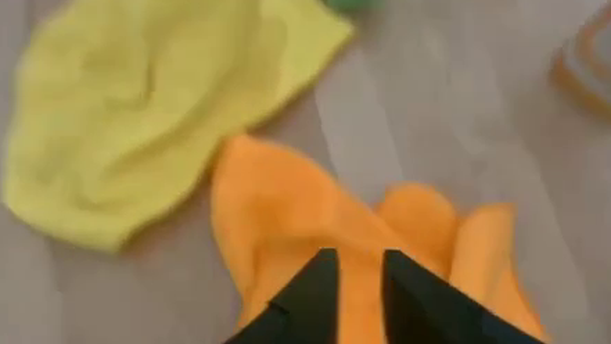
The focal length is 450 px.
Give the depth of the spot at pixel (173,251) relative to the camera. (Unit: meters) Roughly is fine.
0.29 m.
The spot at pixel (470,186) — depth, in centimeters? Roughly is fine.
31 cm.
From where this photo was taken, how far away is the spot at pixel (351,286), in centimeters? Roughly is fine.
24 cm.
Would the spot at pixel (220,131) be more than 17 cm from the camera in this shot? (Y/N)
Y.
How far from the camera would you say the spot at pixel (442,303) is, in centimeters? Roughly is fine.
7 cm.
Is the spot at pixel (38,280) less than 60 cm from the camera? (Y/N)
Y.
